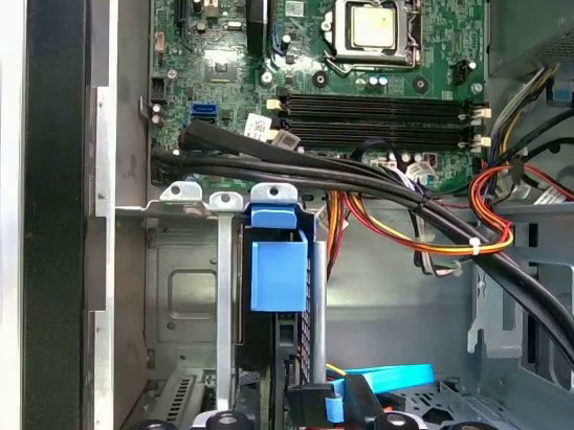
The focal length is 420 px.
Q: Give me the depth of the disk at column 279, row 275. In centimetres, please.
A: About 15.5 cm.
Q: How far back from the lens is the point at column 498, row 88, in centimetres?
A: I'd estimate 32.8 cm.
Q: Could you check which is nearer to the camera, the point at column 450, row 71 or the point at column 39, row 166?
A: The point at column 39, row 166 sits closer.
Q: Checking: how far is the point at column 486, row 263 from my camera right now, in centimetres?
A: 23.2 cm.
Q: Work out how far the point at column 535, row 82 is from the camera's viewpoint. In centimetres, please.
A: Maybe 30.5 cm.
